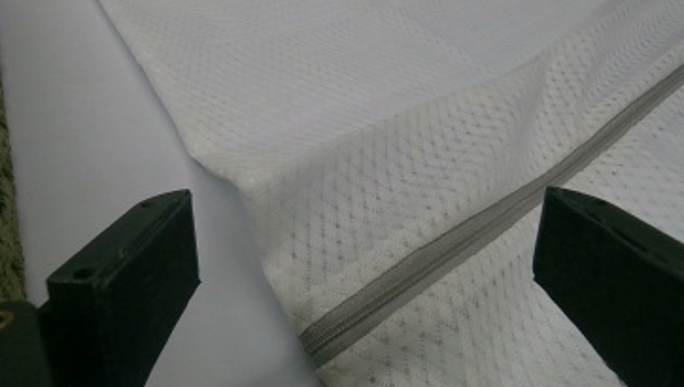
The distance from the camera to pixel (114,106) is 22.1 cm.
The distance from the camera to the grey zipper at (452,242) comes out to 17.2 cm.
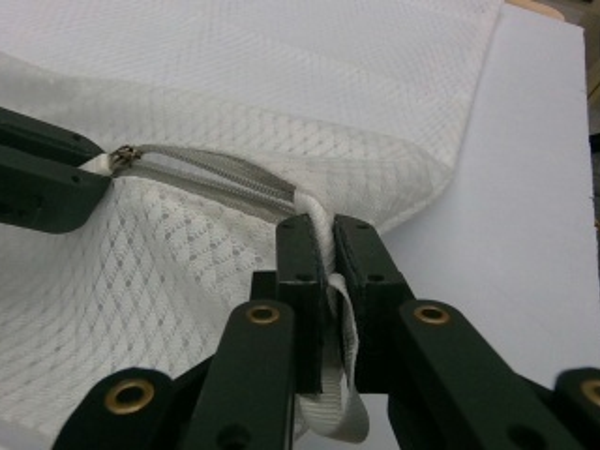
The distance from the camera to the white fabric strip at (347,325) is 8.0 cm.
The distance from the camera to pixel (68,250) comes out to 14.7 cm.
